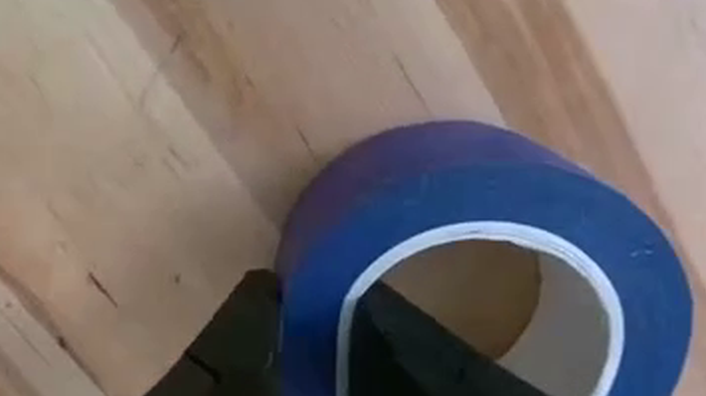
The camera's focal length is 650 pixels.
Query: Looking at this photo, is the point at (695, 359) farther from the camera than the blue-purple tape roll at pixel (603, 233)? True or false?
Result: true
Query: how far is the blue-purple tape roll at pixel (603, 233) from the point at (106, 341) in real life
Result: 8.5 centimetres
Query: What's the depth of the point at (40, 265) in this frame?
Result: 10.8 centimetres
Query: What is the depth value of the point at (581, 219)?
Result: 9.8 centimetres
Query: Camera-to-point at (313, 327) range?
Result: 9.5 centimetres
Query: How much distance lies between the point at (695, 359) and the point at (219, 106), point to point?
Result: 10.3 centimetres
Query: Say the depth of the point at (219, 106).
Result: 10.6 centimetres
